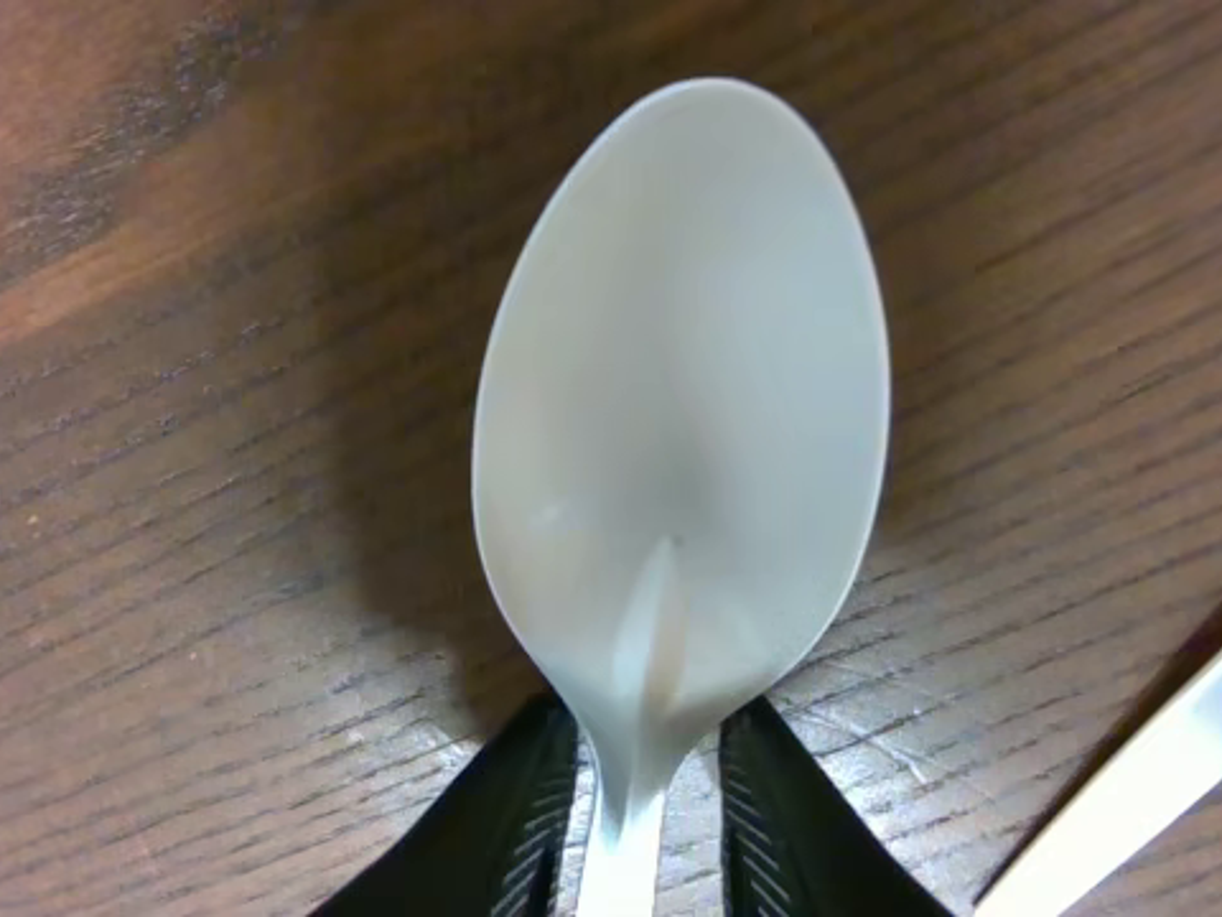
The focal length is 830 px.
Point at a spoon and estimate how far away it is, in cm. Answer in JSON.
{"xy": [681, 411], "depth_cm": 8.0}
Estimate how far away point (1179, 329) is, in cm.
8.0
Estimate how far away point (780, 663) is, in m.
0.088
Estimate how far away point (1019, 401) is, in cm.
8.3
